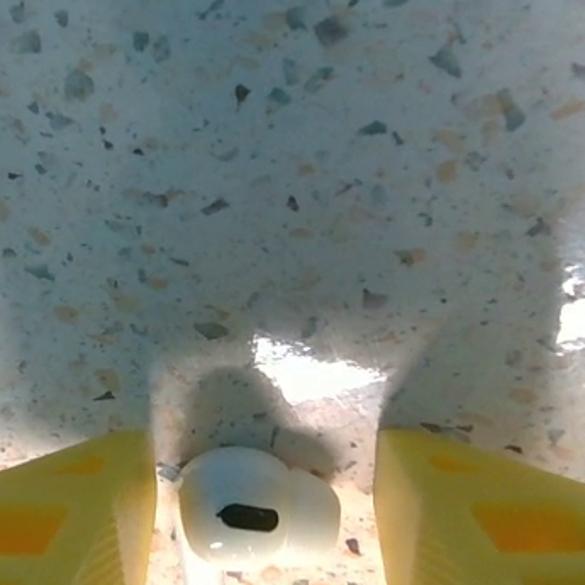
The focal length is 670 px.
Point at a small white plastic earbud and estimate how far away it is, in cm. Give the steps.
Location: (253, 511)
Opposite edges: (212, 452), (269, 563)
Span in pixels = sqrt((269 - 212)**2 + (563 - 452)**2) = 125 px
True span ~ 1.8 cm
Distance from the camera = focal length * true span / span in pixels = 670 * 1.8 / 125 = 9.6 cm
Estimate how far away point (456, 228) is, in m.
0.077
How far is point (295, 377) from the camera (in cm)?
8.8
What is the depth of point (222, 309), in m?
0.086
